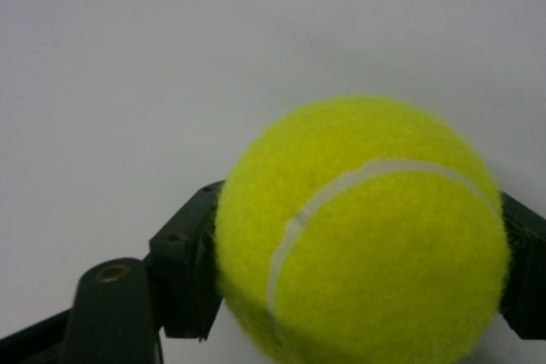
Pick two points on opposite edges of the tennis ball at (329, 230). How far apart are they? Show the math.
Real size: about 6.0 cm
Opposite edges: (216, 230), (504, 230)
Apparent size = 504 - 216 = 288 px
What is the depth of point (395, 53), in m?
0.134
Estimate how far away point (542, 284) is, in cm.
6.9
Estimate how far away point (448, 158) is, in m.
0.065
